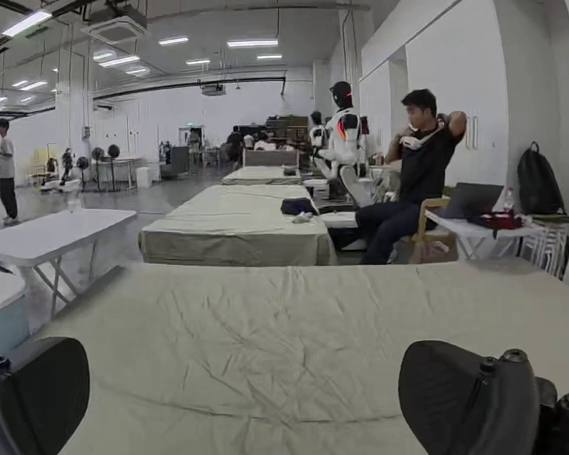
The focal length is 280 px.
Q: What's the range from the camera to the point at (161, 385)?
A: About 519mm from the camera.
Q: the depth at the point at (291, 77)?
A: Looks like 7251mm.
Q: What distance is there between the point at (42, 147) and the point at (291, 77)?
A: 7698mm or so.
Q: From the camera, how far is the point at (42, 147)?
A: 5849mm, roughly.
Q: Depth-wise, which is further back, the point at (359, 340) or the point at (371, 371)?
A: Probably the point at (359, 340).
